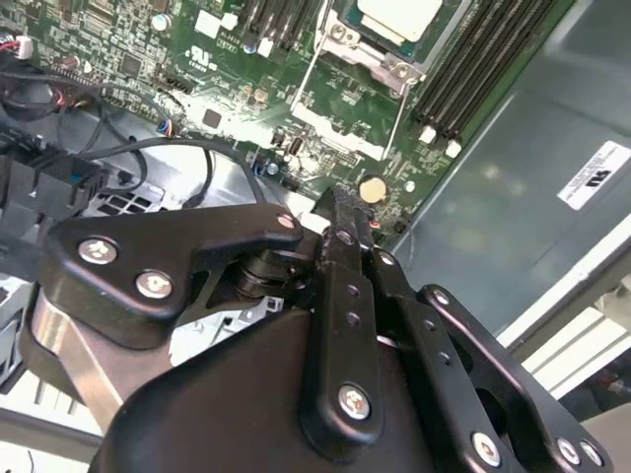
Q: How far is the spot at pixel [141, 235] from where the picture was taken? [cm]
A: Approximately 7.9 centimetres
Q: How far off is the spot at pixel [415, 38] from whoever took this picture? [cm]
A: Approximately 22.9 centimetres
Q: depth from camera for the spot at pixel [410, 319]
[cm]
A: Approximately 9.4 centimetres
Q: The spot at pixel [92, 181] is how far from the spot at pixel [415, 38]? [cm]
A: Approximately 20.5 centimetres
Q: Camera distance of the spot at pixel [531, 427]? [cm]
A: Approximately 8.5 centimetres
Q: What's the depth to the spot at pixel [92, 171]? [cm]
A: Approximately 22.9 centimetres
